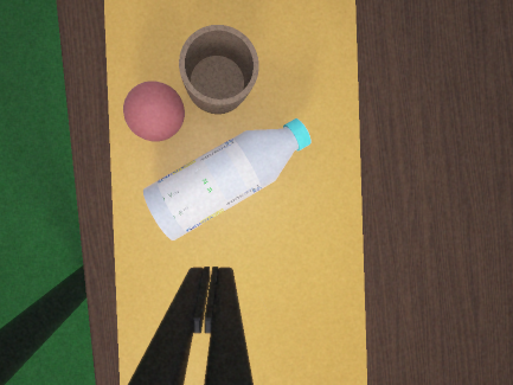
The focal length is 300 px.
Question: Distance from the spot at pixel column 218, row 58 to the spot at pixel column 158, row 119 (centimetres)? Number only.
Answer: 10

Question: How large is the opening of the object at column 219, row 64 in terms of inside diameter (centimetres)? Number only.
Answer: 6

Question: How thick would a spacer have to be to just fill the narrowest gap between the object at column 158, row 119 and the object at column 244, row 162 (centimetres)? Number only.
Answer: 3

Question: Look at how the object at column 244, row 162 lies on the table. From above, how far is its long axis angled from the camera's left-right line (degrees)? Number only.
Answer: 30

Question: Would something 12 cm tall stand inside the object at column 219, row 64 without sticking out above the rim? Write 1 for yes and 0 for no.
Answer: 0

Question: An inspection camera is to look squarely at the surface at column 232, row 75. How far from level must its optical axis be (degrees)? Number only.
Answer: 90

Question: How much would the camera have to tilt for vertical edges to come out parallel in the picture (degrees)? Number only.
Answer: 80

